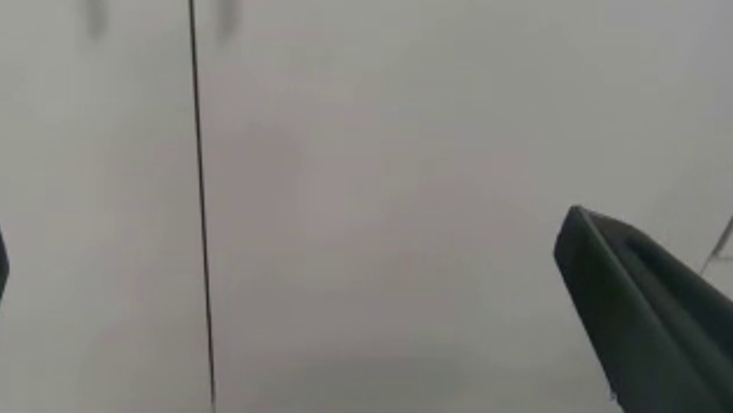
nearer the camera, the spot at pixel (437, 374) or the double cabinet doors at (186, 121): double cabinet doors at (186, 121)
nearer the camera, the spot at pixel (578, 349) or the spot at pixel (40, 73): spot at pixel (40, 73)
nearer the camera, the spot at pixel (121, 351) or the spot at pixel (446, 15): spot at pixel (446, 15)
